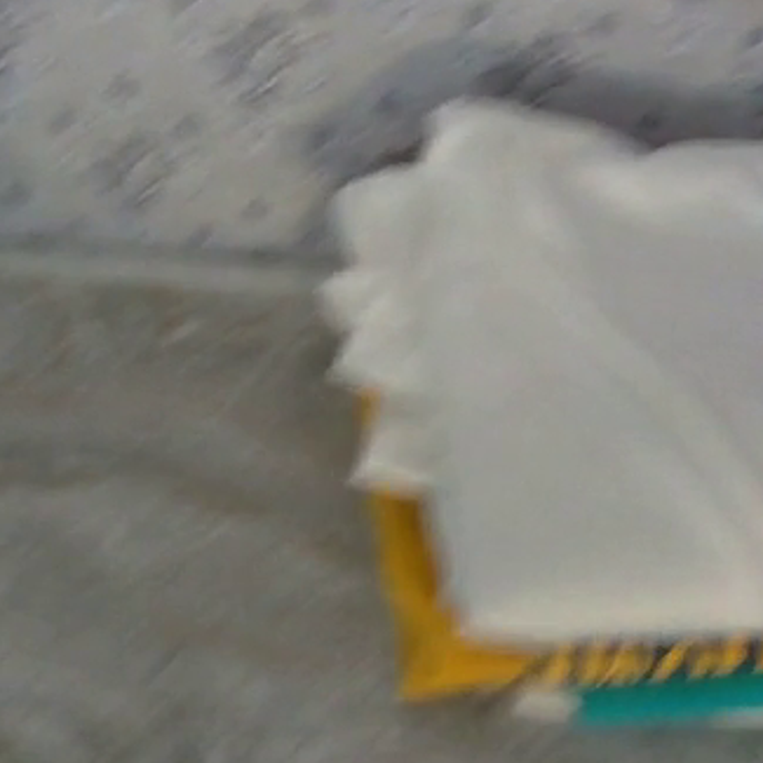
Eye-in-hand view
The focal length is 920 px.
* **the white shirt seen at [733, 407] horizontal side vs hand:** Right
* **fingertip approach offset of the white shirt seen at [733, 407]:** 16 centimetres
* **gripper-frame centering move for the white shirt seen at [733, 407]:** Right by 12 centimetres / down by 7 centimetres
